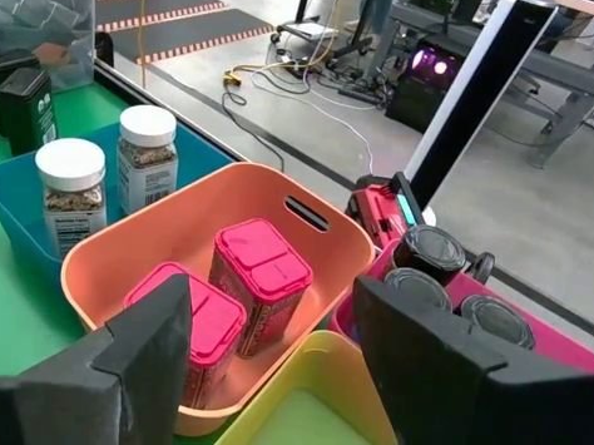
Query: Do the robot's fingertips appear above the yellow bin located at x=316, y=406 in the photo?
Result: yes
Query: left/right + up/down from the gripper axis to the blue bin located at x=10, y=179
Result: 8.0 inches left, 1.2 inches down
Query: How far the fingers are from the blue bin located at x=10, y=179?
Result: 12.3 inches
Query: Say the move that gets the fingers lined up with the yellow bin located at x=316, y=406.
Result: 1.8 inches right, 6.9 inches down
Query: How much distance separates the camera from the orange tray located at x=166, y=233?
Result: 12.9 inches
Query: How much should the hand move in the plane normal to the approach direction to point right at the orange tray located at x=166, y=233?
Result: 2.7 inches left, 2.7 inches down
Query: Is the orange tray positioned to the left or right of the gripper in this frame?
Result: left
